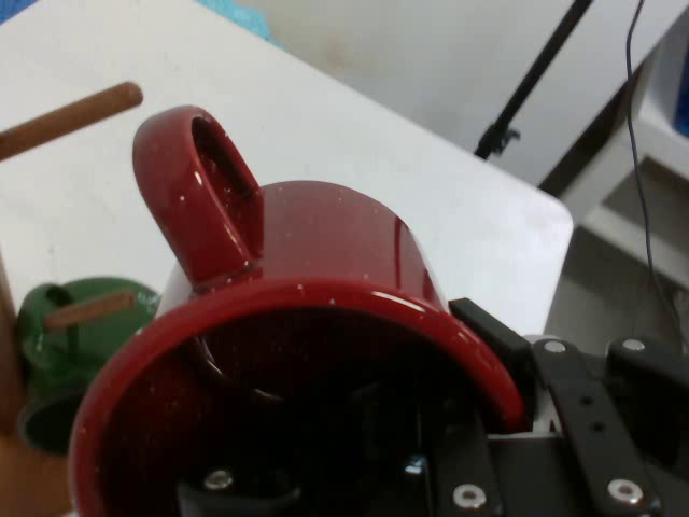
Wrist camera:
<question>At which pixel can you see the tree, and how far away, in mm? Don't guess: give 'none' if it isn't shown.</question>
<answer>none</answer>
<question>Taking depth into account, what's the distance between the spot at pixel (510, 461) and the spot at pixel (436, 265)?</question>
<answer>Approximately 509 mm</answer>
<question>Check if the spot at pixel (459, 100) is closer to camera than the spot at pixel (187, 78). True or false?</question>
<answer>False</answer>
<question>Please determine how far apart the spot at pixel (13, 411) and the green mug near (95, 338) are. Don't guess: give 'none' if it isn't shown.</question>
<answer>Approximately 91 mm</answer>
